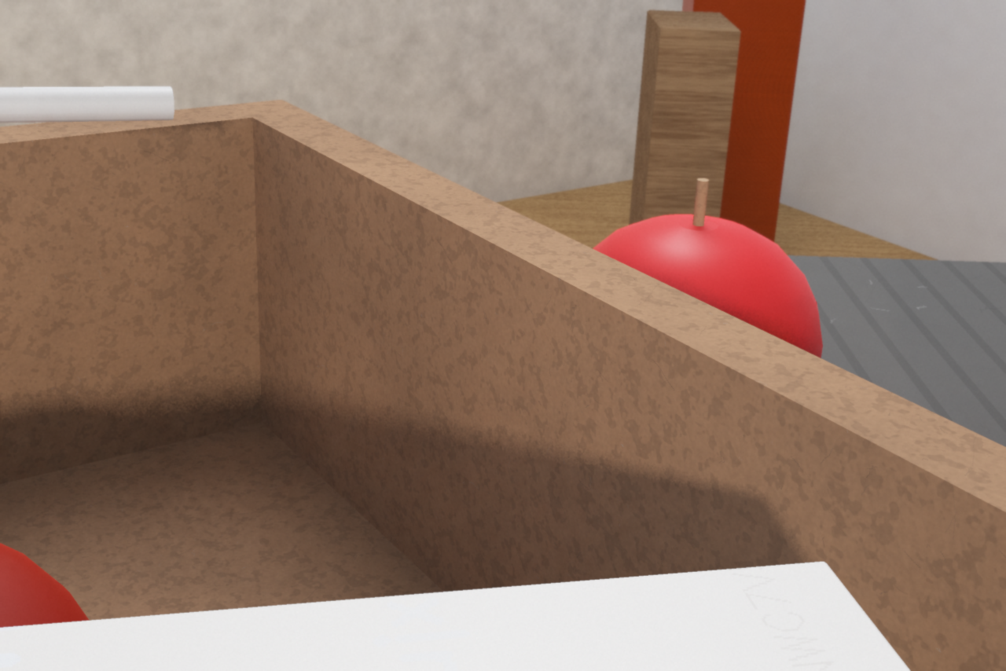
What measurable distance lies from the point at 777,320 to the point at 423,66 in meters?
3.157

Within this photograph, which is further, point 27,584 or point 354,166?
point 354,166

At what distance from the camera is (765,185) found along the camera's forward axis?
9.507ft

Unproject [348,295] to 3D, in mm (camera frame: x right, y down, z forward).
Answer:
(-30, -8, 255)

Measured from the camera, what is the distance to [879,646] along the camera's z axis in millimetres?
120

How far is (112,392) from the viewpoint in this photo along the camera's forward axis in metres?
0.281

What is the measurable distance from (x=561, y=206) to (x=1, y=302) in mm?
3395

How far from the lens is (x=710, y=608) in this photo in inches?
4.90

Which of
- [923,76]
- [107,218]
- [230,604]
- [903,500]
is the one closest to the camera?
[903,500]

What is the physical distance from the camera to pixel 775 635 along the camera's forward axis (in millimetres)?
121

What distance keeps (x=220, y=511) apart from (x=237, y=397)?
39 mm

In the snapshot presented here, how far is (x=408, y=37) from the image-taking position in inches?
129.43

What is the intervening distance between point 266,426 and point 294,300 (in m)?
0.040

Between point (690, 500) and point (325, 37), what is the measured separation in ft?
10.165

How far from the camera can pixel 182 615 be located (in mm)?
120

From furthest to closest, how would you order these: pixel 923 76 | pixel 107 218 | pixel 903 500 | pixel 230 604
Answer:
pixel 923 76 > pixel 107 218 > pixel 230 604 > pixel 903 500

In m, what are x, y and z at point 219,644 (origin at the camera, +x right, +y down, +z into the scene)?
(-0.025, 0.027, 0.116)

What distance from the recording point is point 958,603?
14.3 cm

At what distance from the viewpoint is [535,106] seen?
11.810 ft

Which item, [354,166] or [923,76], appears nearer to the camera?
[354,166]

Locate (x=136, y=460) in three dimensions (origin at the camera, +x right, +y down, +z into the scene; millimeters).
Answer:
(-80, 27, 285)

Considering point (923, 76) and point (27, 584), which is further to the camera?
point (923, 76)

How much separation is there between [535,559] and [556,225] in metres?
3.267
